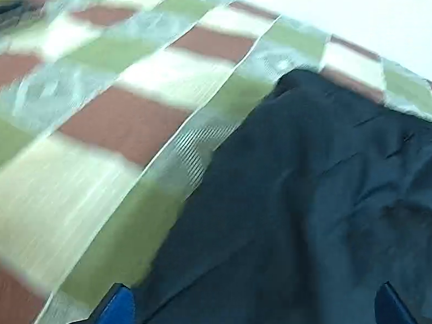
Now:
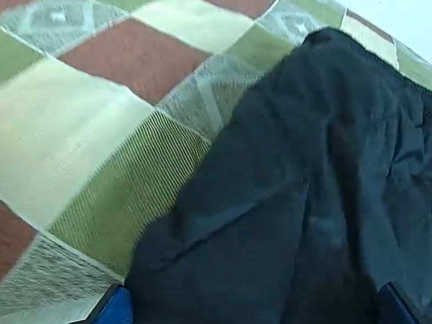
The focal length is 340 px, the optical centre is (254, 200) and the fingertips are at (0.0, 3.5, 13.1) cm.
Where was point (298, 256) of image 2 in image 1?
[251, 312]
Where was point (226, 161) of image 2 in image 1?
[195, 223]
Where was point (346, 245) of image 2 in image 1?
[296, 296]
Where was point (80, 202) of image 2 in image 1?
[81, 270]
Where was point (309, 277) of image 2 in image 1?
out of view
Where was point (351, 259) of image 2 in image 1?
[302, 308]
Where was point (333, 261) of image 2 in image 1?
[283, 313]
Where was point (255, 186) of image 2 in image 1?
[219, 244]
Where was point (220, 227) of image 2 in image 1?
[186, 286]
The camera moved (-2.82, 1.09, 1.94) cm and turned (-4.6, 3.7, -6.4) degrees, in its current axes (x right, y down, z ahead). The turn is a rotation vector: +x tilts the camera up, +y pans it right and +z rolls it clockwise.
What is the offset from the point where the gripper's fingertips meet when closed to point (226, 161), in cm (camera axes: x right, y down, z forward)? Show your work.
Match in image 1: (195, 223)
Lens distortion: small
Without the rotation = (195, 223) rotated by (4.6, -3.7, 6.4) degrees = (172, 188)
Parallax in x = 172 - 226 = -54 px
Pixels from centre = 172 - 254 = -82 px
Depth = (focal length × move right - pixels from centre × move ahead) / parallax = (340 × (-2.82) - (-82) × 1.94) / (-54) = (-958.8 - (-159.08)) / (-54) = -799.72 / (-54) = 14.8 cm
Right of the camera = (x - centre x) × depth / focal length = (226 - 254) × 14.8 / 340 = -1.2 cm
Down from the camera = (y - centre y) × depth / focal length = (161 - 200) × 14.8 / 340 = -1.7 cm
From the fingertips = (right, down, depth) - fingertips = (-1.2, -1.7, 14.8) - (0.0, 3.5, 13.1) = (-1.2, -5.2, 1.7) cm
Between the fingers? no
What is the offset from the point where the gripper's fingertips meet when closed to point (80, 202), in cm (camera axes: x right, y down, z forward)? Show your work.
Match in image 1: (81, 270)
Lens distortion: too large to triangulate
Depth by eye ≈ 15.4 cm
Right of the camera ≈ -8.7 cm
Down from the camera ≈ 0.1 cm
From the fingertips = (right, down, depth) - fingertips = (-8.7, 0.1, 15.4) - (0.0, 3.5, 13.1) = (-8.7, -3.4, 2.3) cm
Between the fingers? no
